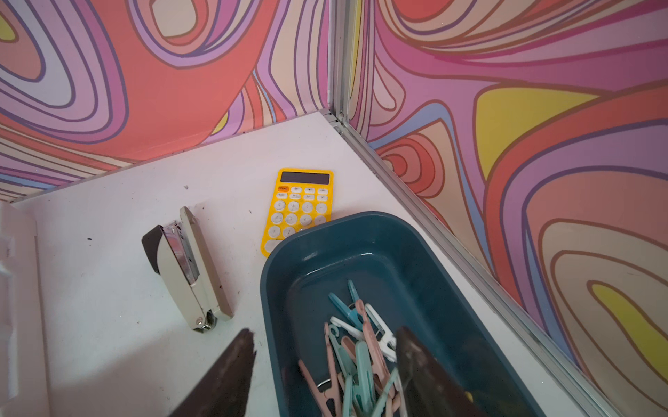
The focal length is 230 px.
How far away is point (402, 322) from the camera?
0.249m

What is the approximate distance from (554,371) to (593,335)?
5.3 cm

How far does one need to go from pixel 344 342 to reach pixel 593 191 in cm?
24.6

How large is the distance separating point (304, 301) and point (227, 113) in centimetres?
37.6

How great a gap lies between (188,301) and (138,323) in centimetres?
6.6

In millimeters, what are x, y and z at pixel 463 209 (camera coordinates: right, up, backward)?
(194, -1, -321)

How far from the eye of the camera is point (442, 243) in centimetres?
32.8

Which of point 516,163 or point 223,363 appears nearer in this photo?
point 223,363

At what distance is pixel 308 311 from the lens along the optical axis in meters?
0.256

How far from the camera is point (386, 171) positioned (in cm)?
44.2

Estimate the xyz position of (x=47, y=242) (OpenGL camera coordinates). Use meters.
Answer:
(-0.379, -0.045, -0.321)

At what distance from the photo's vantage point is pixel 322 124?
486 mm

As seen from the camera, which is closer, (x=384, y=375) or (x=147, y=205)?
(x=384, y=375)

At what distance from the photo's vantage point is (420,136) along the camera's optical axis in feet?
1.162

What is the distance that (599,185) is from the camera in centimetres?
18.7

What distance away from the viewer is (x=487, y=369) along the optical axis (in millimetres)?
187

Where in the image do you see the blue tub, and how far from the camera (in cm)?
(362, 245), 28.5 cm

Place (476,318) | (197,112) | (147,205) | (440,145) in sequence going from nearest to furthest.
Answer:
1. (476,318)
2. (440,145)
3. (147,205)
4. (197,112)
